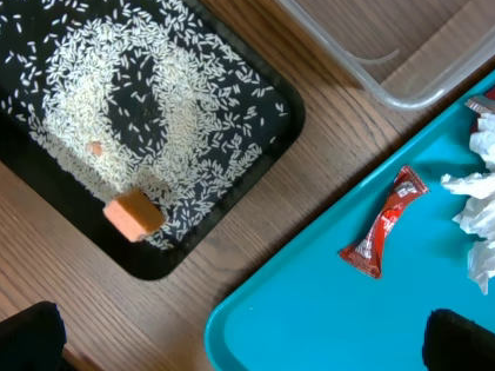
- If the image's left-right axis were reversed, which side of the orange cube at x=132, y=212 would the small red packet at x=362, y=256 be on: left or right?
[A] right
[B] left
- [B]
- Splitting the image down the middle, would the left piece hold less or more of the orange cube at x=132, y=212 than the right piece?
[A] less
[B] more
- [B]
